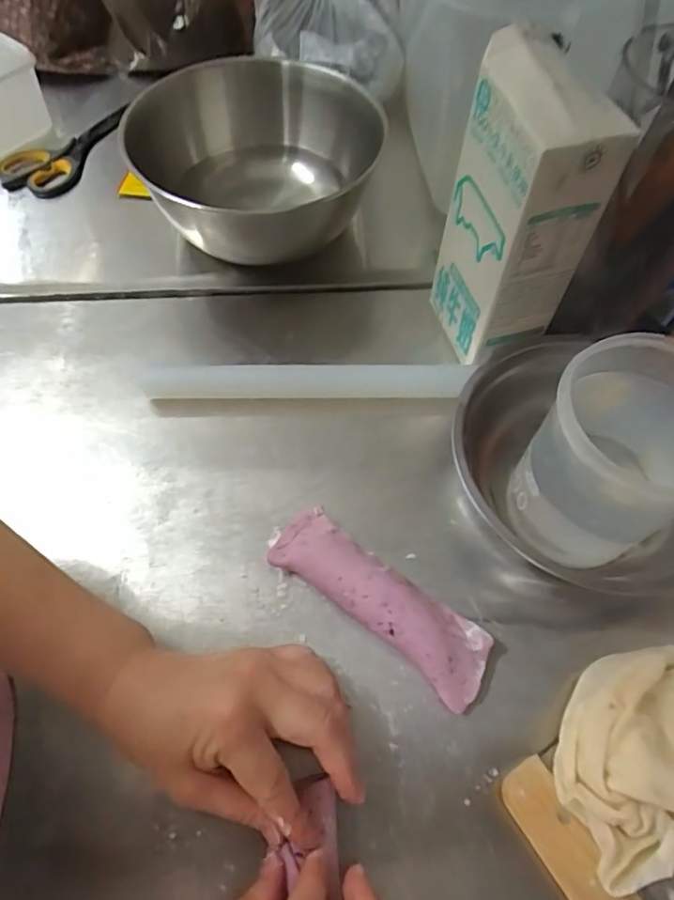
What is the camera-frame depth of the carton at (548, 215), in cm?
38.9
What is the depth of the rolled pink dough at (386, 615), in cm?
35.4
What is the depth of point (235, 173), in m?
0.45
